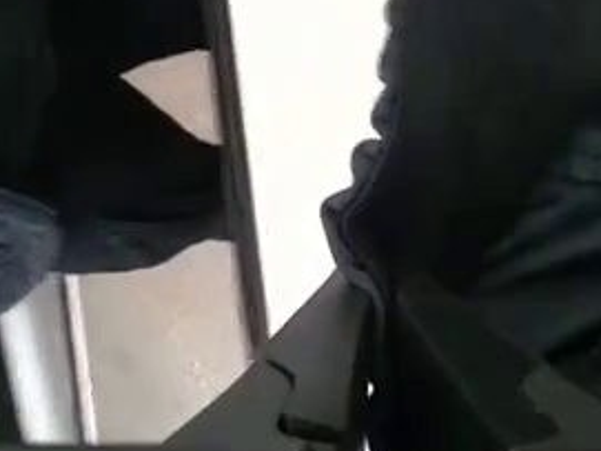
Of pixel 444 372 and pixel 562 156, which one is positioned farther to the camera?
pixel 562 156

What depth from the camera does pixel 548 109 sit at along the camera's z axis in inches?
5.84

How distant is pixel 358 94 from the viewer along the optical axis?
0.901 feet

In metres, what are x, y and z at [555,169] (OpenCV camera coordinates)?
(0.055, -0.012, 0.152)

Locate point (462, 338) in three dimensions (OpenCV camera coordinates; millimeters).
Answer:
(18, 12, 80)

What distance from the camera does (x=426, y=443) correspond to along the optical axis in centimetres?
8.7

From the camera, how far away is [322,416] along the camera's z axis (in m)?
0.063

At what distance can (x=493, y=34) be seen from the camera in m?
0.141

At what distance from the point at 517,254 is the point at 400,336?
69mm

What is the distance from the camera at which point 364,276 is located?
3.89 inches

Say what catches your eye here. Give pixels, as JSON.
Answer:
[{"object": "dark garment", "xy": [373, 254]}]

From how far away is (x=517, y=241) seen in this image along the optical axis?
15.2 centimetres

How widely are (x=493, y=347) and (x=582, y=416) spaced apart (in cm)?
1.5

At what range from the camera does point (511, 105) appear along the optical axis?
0.144 meters

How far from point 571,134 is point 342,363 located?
10.1 centimetres

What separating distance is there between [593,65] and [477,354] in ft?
0.316

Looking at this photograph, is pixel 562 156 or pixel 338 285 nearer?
pixel 338 285
